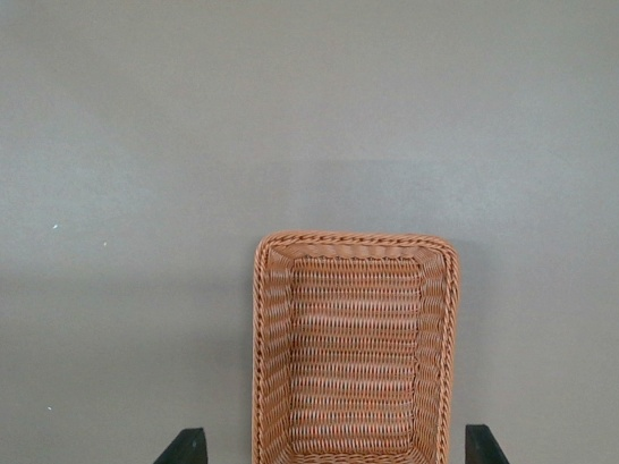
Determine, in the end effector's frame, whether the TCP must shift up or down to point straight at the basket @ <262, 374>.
Down
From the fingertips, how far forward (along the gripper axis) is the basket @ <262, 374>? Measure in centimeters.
37.0cm
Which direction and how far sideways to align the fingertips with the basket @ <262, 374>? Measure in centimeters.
Left 11.3cm
